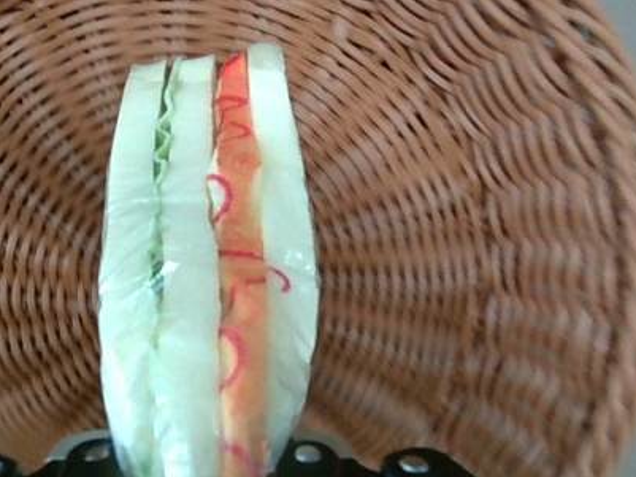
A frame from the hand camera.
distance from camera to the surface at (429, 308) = 9.2 inches
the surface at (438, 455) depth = 4.7 inches
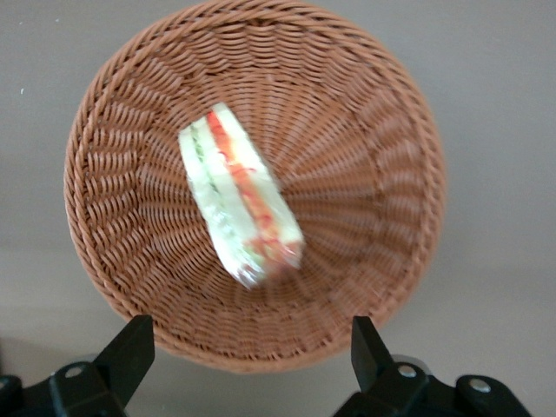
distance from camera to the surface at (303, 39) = 9.7 inches
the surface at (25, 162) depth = 12.2 inches
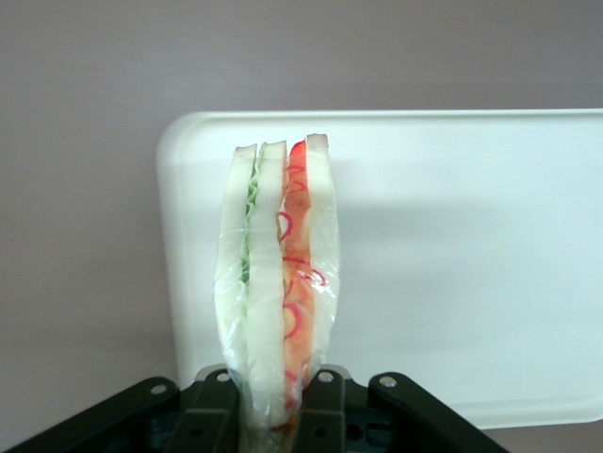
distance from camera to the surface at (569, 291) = 12.1 inches
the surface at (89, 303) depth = 11.1 inches
